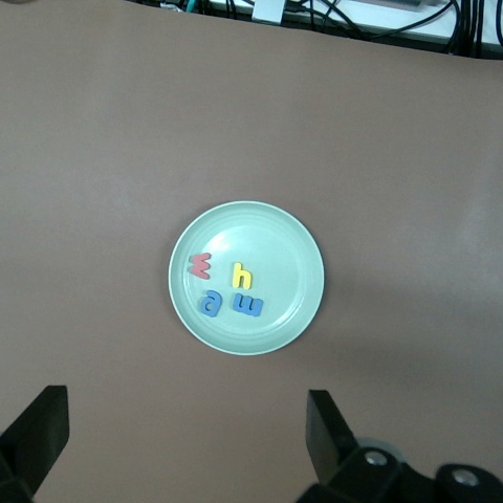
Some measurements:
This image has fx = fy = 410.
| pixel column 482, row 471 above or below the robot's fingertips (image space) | Below |
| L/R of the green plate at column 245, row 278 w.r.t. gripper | Right |
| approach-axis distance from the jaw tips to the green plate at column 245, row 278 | 375 millimetres |
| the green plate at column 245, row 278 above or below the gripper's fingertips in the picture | Above |
